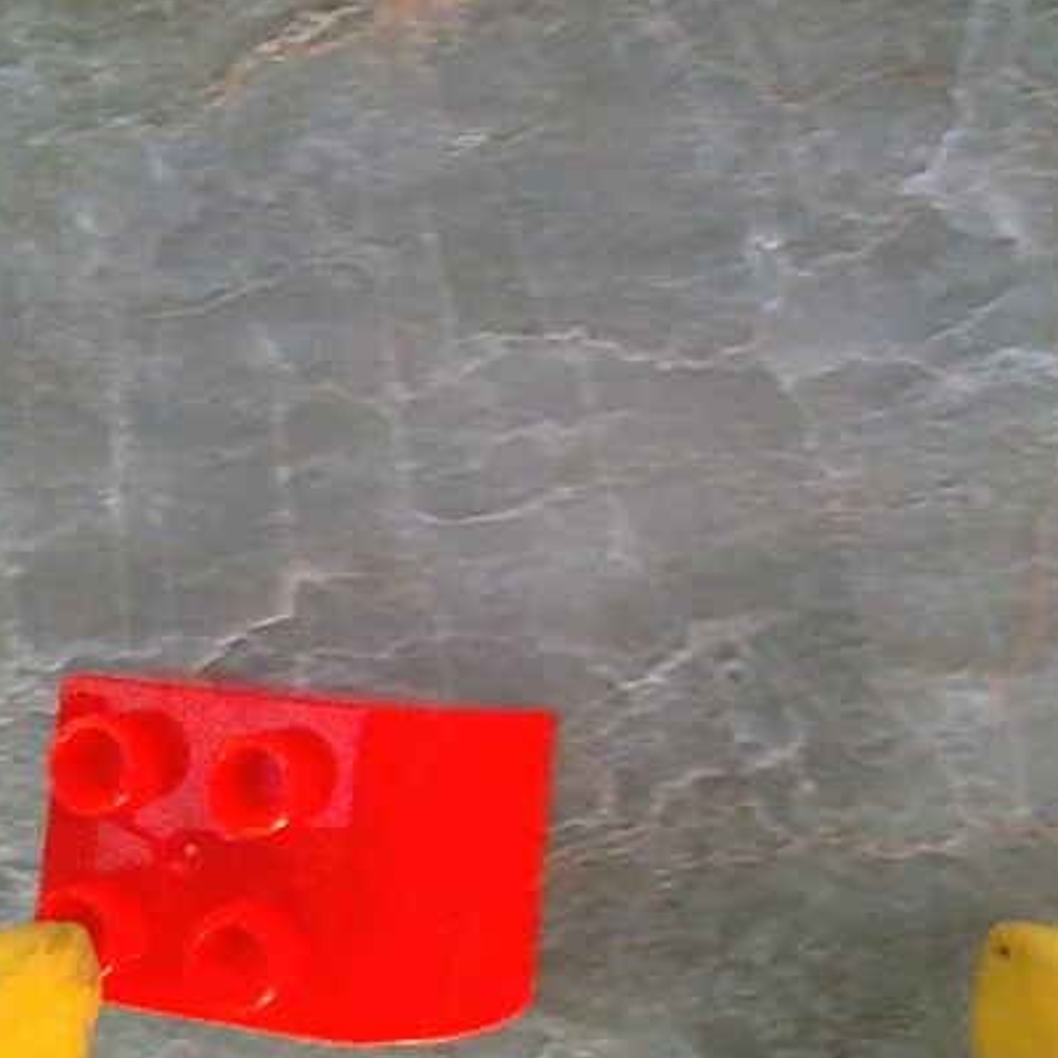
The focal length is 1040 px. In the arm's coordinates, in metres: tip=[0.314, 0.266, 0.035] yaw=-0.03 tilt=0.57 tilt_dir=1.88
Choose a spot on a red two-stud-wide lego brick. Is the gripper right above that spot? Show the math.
Red two-stud-wide lego brick: at (295, 865)
Spot straight below the gripper: (572, 926)
Gap right in the image ≈ -0.021 m
Gap up in the image ≈ 0.010 m
Image right, in the arm's axes = (cos(yaw), sin(yaw)) = (cos(-0.03), sin(-0.03)) = (1.000, -0.030)
Image up, in the arm's axes = (-sin(yaw), cos(yaw)) = (0.030, 1.000)
Move = gap right * image right + gap up * image up = -0.021 * (1.000, -0.030) + 0.010 * (0.030, 1.000) = (-0.021, 0.011) m
Target = tip + move = (0.314, 0.266) + (-0.021, 0.011) = (0.293, 0.277) m
Distance to move = sqrt((-0.021)^2 + 0.011^2) = 0.024 m
Lined up (within 0.02 m)? 0.024 >= 0.02, so no
